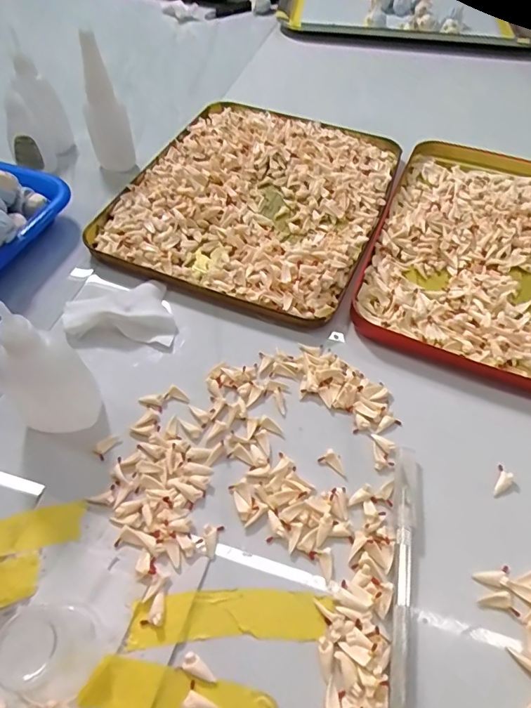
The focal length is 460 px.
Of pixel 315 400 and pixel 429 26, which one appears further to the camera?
pixel 429 26

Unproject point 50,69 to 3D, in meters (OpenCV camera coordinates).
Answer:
(-0.189, -0.249, 0.405)

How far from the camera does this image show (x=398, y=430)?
10.91 inches

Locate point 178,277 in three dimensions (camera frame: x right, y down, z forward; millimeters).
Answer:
(-63, -56, 335)

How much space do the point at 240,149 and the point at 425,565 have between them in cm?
36.5

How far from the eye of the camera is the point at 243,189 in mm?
396

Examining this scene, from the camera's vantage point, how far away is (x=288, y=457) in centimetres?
26.3

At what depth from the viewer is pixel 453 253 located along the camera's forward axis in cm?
35.7

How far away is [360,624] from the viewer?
213 mm

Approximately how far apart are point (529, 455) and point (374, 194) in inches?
9.28

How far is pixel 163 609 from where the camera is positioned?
0.703ft

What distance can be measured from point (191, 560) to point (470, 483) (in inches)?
6.17

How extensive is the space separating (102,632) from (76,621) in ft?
0.04

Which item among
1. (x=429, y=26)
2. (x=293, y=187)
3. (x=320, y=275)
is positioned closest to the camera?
(x=320, y=275)

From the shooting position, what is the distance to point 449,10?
605 mm

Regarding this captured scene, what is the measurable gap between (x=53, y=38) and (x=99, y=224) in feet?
0.67

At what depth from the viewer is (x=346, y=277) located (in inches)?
13.24

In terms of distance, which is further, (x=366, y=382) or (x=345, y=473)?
(x=366, y=382)

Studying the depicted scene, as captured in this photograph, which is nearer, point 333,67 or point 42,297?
point 42,297

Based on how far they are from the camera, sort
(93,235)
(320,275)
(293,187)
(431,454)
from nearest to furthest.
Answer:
(431,454), (320,275), (93,235), (293,187)

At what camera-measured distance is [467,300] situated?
1.082 feet

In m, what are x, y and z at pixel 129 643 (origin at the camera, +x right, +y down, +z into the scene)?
(-0.061, 0.129, 0.207)

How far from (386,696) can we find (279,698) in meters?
0.05
